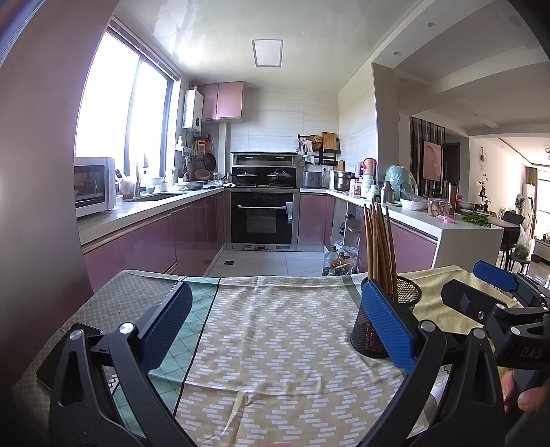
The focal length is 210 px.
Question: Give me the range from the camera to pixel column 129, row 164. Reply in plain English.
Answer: I'd estimate 1.496 m.

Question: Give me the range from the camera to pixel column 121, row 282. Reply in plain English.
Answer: I'd estimate 0.369 m.

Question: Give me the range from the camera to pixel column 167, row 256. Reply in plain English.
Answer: I'd estimate 1.080 m.

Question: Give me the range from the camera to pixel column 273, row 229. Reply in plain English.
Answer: I'd estimate 2.593 m.

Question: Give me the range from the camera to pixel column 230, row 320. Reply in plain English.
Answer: I'd estimate 0.315 m.

